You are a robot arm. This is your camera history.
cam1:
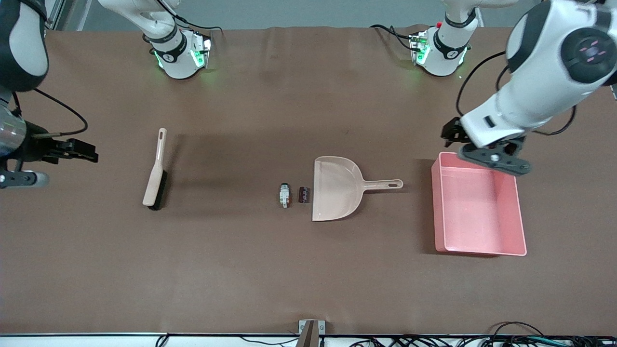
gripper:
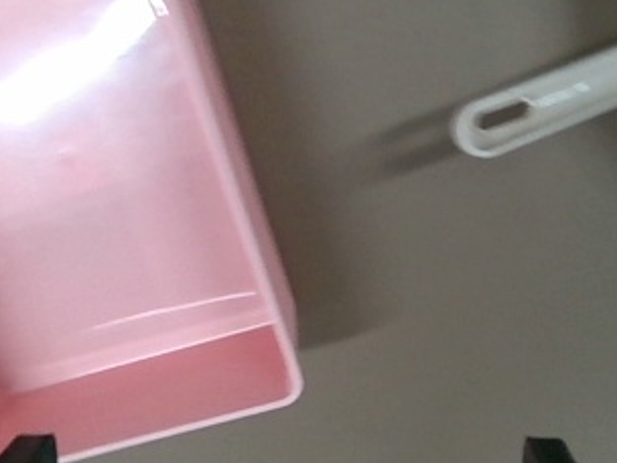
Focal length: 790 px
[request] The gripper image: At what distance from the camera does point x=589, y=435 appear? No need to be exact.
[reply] Roughly 56 centimeters from the viewpoint.
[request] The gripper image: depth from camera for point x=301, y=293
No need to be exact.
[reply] I'd say 54 centimeters.
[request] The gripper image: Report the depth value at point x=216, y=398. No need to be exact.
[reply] Depth: 48 centimeters.
